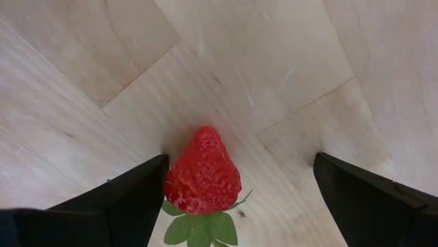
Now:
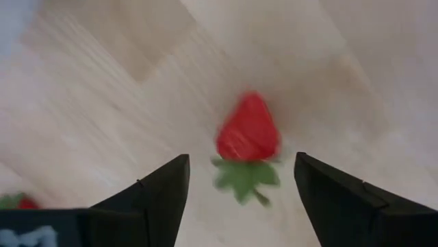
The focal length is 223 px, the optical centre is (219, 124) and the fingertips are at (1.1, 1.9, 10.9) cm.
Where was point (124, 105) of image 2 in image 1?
[81, 133]
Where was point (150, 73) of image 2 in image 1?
[116, 94]
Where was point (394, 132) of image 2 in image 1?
[388, 167]
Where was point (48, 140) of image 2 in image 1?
out of view
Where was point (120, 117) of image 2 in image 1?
[75, 147]
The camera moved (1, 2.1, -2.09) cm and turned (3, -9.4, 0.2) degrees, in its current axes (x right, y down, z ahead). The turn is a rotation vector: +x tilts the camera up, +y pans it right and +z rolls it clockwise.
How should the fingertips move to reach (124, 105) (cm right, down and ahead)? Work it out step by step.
In image 1: (81, 133)
Lens distortion: small
Without the rotation = (81, 133) rotated by (-3, 9.4, -0.2) degrees = (127, 144)
Parallax in y = 144 − 105 = 39 px
Pixels from centre = 144 − 124 = 20 px
Depth = (focal length × move down − pixels from centre × move ahead) / parallax = (223 × 2.1 − 20 × (-2.09)) / 39 = (468.3 − (-41.8)) / 39 = 510.1 / 39 = 13.1 cm
Right of the camera = (x − centre x) × depth / focal length = (124 − 219) × 13.1 / 223 = -5.6 cm
Down from the camera = (y − centre y) × depth / focal length = (105 − 124) × 13.1 / 223 = -1.1 cm
Offset = (right, down, depth) − fingertips = (-5.6, -1.1, 13.1) − (1.1, 1.9, 10.9) = (-6.7, -3.0, 2.2) cm
Between the fingers? no
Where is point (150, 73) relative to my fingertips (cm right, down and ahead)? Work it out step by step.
In image 1: (116, 94)
Lens distortion: small
Without the rotation = (116, 94) rotated by (-3, 9.4, -0.2) degrees = (158, 108)
Parallax in y = 108 − 73 = 35 px
Pixels from centre = 108 − 124 = -16 px
Depth = (focal length × move down − pixels from centre × move ahead) / parallax = (223 × 2.1 − (-16) × (-2.09)) / 35 = (468.3 − 33.44) / 35 = 434.86 / 35 = 12.4 cm
Right of the camera = (x − centre x) × depth / focal length = (150 − 219) × 12.4 / 223 = -3.8 cm
Down from the camera = (y − centre y) × depth / focal length = (73 − 124) × 12.4 / 223 = -2.8 cm
Offset = (right, down, depth) − fingertips = (-3.8, -2.8, 12.4) − (1.1, 1.9, 10.9) = (-4.9, -4.7, 1.5) cm
Between the fingers? no
